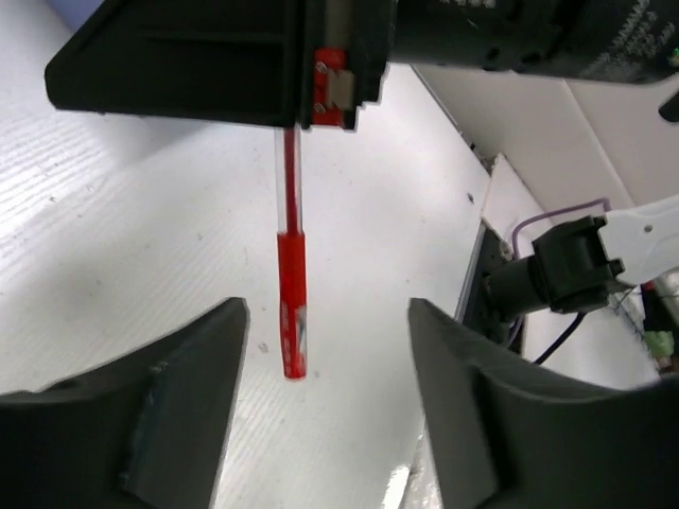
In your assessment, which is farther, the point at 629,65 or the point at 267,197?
the point at 267,197

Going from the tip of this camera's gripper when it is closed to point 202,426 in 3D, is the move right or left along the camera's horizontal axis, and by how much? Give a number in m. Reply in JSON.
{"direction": "left", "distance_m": 0.030}

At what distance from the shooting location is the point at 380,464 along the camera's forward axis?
0.305m

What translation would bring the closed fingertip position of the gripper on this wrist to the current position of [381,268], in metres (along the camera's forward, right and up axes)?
(0.234, 0.042, 0.009)

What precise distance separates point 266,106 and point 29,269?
0.162 metres

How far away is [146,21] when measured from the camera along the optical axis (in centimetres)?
12.3

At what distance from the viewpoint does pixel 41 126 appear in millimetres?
227

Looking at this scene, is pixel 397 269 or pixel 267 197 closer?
pixel 267 197

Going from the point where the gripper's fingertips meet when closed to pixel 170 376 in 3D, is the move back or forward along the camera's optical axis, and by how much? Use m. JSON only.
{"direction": "back", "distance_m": 0.064}

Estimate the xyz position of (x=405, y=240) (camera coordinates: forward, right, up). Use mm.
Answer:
(425, 65, 21)

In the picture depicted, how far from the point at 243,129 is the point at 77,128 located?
119 mm

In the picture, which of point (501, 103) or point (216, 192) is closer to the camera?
point (216, 192)

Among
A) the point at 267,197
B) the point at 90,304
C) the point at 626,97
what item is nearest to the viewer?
the point at 90,304

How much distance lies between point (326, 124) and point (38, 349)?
0.584ft

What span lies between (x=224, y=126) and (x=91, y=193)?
0.116 metres

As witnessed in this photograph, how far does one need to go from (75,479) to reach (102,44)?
12.3 cm

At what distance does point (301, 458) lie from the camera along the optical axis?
0.265m

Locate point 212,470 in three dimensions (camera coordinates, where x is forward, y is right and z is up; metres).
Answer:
(0.114, -0.036, -0.058)

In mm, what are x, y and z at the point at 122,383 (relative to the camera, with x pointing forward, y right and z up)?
(73, -39, -22)

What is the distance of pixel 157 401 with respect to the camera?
0.080m

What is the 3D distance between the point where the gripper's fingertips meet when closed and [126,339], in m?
0.133

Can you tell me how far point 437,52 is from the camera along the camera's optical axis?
5.16 inches

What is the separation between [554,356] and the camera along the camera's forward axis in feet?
1.847

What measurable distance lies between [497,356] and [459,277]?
15.61 inches

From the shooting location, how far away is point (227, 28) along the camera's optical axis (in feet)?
0.396

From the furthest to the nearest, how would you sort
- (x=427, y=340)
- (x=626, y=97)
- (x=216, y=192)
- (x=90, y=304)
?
(x=626, y=97)
(x=216, y=192)
(x=90, y=304)
(x=427, y=340)

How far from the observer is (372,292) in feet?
1.195
